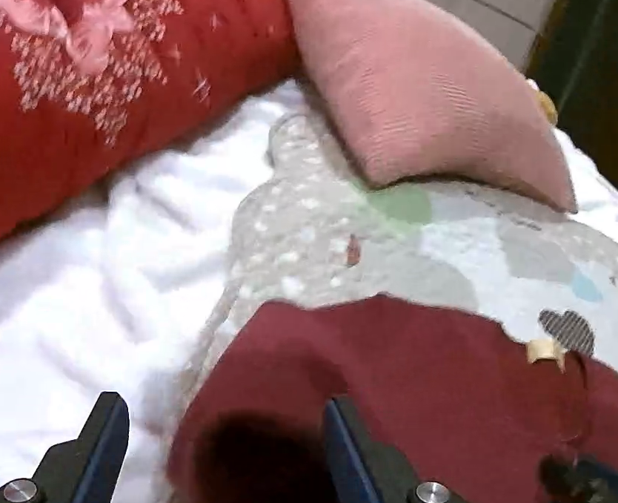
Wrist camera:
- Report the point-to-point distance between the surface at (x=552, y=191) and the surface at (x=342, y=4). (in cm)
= 36.3
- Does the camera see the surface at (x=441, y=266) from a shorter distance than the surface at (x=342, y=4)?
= Yes.
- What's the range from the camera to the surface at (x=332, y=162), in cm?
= 45.7
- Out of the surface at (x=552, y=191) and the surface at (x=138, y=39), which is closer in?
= surface at (x=138, y=39)
